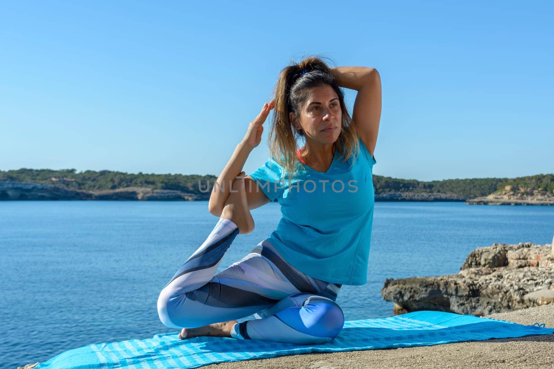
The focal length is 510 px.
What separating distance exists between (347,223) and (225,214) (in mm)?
781

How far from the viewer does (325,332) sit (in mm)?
3146

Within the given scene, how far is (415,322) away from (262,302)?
1354mm

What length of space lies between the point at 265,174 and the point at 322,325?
1.05 meters

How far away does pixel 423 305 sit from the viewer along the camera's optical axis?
29.0 feet

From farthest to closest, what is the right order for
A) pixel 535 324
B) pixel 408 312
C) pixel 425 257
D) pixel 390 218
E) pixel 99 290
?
pixel 390 218 > pixel 425 257 > pixel 99 290 > pixel 408 312 > pixel 535 324

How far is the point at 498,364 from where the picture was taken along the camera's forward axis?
8.79 feet

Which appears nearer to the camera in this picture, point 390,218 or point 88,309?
point 88,309

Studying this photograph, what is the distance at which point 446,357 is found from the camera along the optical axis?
2.83 m

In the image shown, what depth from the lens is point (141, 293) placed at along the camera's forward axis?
1524 cm

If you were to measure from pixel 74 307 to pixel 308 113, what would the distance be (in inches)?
494

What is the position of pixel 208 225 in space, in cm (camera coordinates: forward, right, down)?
(5200, -701, 415)

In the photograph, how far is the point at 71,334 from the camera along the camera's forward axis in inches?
417

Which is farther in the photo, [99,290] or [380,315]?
[99,290]

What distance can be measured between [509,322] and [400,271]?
16.1 metres

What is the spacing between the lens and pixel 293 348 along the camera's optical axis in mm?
3062

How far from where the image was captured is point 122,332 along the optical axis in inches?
418

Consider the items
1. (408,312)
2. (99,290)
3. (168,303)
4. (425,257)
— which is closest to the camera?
(168,303)

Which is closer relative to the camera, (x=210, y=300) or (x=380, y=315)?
(x=210, y=300)

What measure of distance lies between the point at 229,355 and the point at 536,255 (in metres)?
7.63

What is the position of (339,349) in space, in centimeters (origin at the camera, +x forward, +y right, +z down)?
(303, 37, 98)

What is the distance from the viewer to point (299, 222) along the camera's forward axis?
327cm

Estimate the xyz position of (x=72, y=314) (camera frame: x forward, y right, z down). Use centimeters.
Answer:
(1284, -516, 327)
